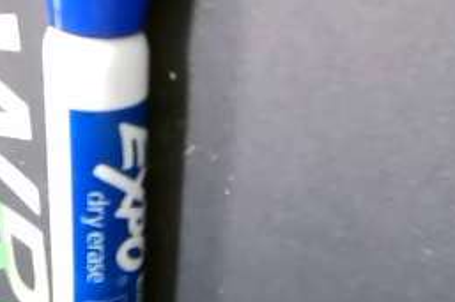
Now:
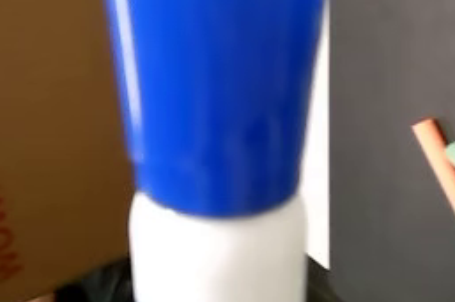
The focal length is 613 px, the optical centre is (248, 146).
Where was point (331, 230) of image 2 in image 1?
out of view
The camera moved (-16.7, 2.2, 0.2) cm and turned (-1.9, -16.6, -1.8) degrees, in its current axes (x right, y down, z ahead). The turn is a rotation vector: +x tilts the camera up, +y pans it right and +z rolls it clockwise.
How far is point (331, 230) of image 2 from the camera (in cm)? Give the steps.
Match in image 1: out of view, so can't triangulate
Depth ≈ 37.7 cm
